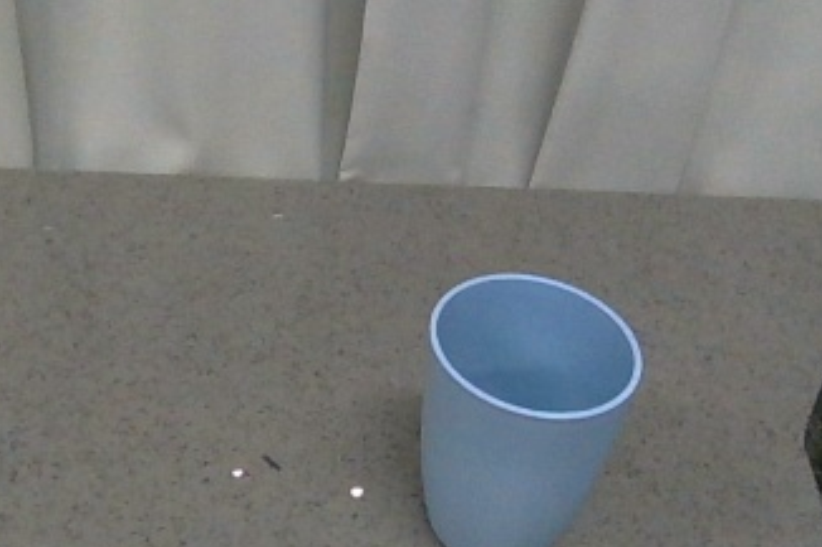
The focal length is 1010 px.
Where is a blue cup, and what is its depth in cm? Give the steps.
Location: (525, 417)
Edges: (421, 415), (619, 430)
Apparent span = √((619 − 421)² + (430 − 415)²) = 199 px
Physical span ≈ 7.3 cm
Depth = focal length × physical span / apparent span = 1010 × 7.3 / 199 = 37.1 cm
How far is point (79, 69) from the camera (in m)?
0.625
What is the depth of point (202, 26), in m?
0.605
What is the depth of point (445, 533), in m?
0.408
